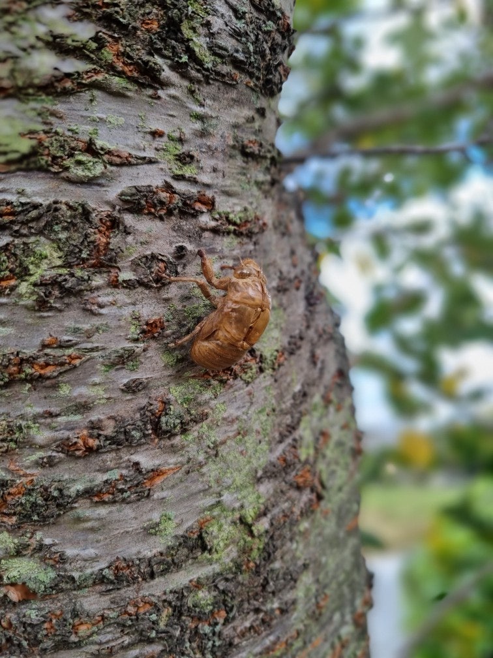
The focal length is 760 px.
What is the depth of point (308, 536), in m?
0.20
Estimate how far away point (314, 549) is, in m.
0.20
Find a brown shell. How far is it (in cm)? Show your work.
Pixel: (233, 324)
Endpoints: (203, 366), (263, 277)
Size in the image = √((263 - 203)² + (366 - 277)²) = 107 px
Real size ≈ 2.7 cm
Depth = focal length · real size / size in the image = 760 · 2.7 / 107 = 19.2 cm
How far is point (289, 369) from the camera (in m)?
0.20
